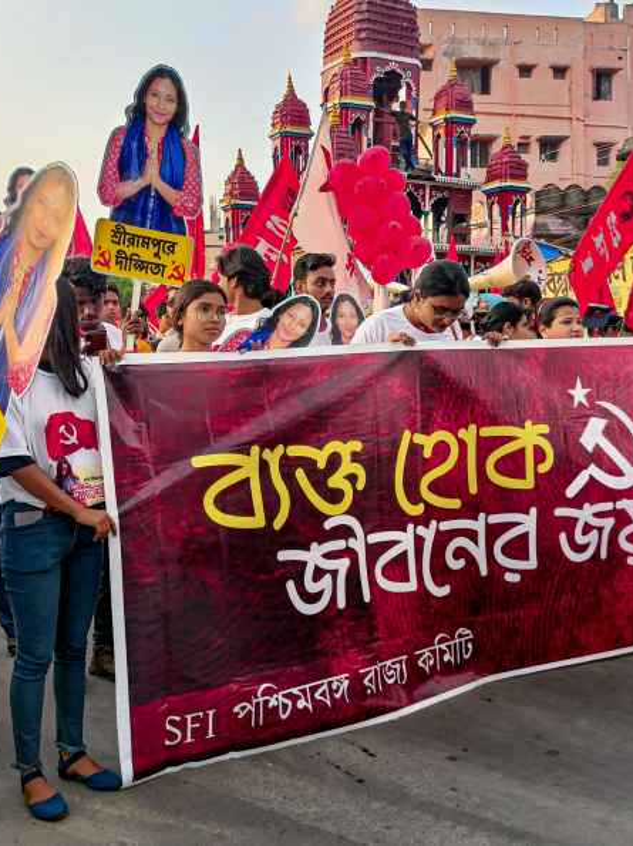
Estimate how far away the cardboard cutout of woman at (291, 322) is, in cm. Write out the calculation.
Edge pixels: (263, 322), (319, 322)
Real size ≈ 26.0 cm
Size in pixels = 319 - 263 = 56 px
Focal length ≈ 930 px
Depth = focal length · real size / size in pixels = 930 · 26.0 / 56 = 431.8 cm
